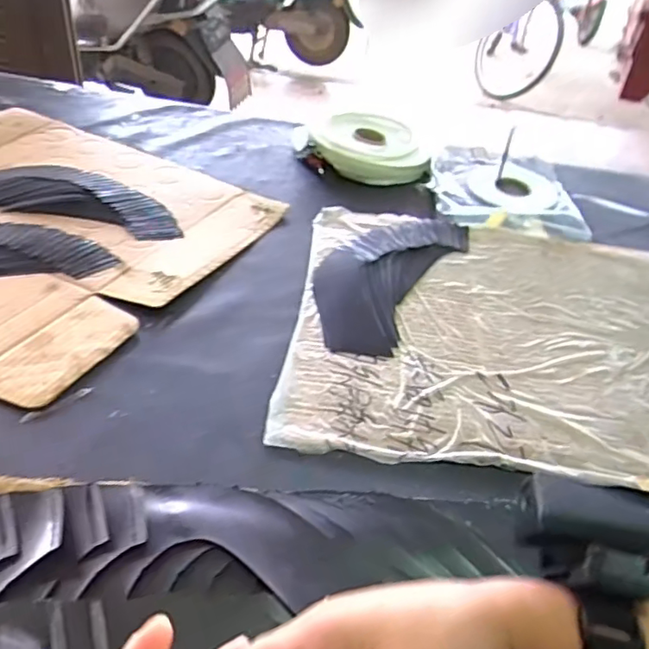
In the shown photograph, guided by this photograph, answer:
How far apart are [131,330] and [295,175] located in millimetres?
375

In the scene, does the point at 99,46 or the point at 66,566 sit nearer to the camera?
the point at 66,566

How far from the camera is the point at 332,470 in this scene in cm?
43.9

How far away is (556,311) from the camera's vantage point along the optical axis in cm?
59.4

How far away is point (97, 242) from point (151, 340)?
163 mm

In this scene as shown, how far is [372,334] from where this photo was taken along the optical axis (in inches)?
21.70

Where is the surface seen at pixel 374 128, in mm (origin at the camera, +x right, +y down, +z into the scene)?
(76, -299, 894)

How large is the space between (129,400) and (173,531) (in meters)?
0.14

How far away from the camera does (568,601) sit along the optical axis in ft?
0.80

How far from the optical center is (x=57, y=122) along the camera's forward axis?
0.85m

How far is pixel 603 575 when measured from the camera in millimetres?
248

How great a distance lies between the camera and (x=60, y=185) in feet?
2.27

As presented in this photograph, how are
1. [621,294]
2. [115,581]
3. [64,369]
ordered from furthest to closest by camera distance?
[621,294], [64,369], [115,581]

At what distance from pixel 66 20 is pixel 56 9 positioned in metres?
0.04

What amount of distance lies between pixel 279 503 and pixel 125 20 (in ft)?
7.86

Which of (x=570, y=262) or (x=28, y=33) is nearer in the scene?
(x=570, y=262)

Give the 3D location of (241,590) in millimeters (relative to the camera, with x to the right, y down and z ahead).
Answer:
(-49, 157, 346)

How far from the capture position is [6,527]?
36.5 cm

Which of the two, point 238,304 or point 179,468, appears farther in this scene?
point 238,304

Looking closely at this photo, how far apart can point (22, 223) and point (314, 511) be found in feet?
1.54

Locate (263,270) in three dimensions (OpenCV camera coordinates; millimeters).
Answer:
(-65, -57, 624)

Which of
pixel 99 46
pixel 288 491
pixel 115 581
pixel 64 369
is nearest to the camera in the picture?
pixel 115 581

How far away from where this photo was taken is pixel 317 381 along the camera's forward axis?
50.8 cm
